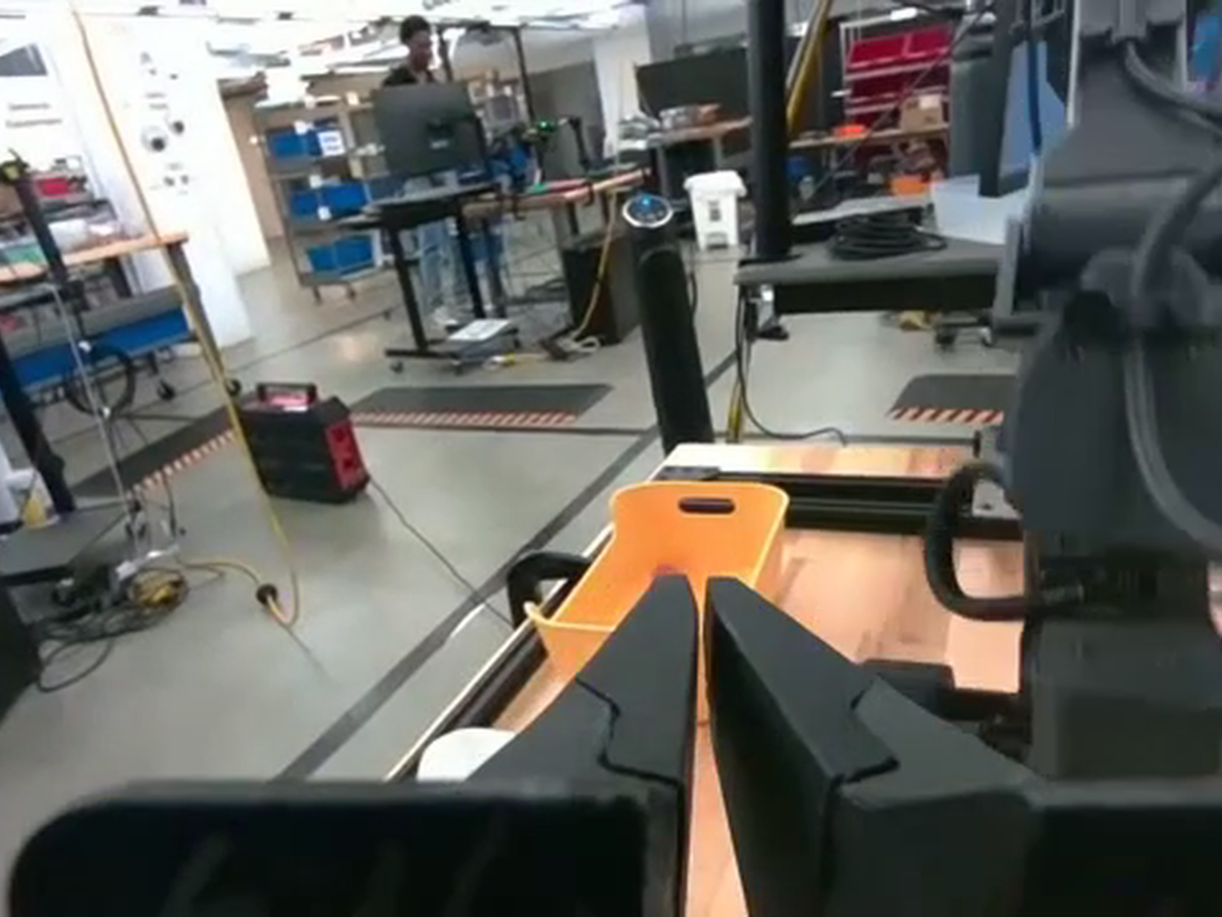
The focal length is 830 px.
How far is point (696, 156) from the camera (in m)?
5.713
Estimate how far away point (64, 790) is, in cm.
186.2
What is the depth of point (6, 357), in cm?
281.2
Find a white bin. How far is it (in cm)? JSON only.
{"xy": [714, 189], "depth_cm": 526.2}
